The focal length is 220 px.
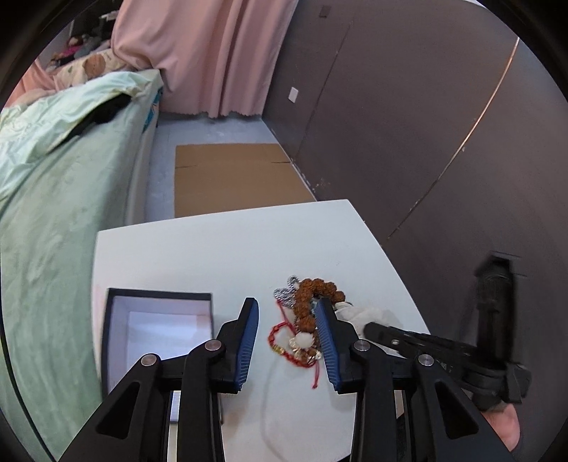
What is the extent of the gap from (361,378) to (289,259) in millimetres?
240

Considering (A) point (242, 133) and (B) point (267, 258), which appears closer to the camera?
(B) point (267, 258)

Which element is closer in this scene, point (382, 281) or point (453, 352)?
point (453, 352)

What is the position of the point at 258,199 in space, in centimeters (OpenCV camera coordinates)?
(-12.8, -22.1, 100.7)

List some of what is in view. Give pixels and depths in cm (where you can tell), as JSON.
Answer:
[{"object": "open black box", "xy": [156, 334], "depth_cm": 19.0}, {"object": "red cord bracelet", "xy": [280, 338]}, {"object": "green cover", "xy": [53, 213]}, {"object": "white table", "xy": [227, 249], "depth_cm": 28.1}, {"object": "brown bead bracelet", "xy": [316, 290]}, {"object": "silver chain", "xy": [286, 293]}]

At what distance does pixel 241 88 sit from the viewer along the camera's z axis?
48.58 inches

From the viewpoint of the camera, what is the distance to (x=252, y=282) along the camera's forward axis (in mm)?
264

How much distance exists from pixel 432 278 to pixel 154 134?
1.68 m

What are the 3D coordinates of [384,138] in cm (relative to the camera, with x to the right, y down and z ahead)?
(35.4, -39.2, 66.0)

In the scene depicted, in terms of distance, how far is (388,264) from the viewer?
1.112 feet

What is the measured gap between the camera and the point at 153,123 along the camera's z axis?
2.918 feet

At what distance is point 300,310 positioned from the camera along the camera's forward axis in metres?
0.23

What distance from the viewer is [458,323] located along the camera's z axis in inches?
19.38

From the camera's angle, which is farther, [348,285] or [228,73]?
[228,73]

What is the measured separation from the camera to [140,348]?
0.17 meters

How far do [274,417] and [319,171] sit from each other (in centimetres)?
104.6

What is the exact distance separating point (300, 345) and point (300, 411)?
0.08 metres

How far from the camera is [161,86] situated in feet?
2.98
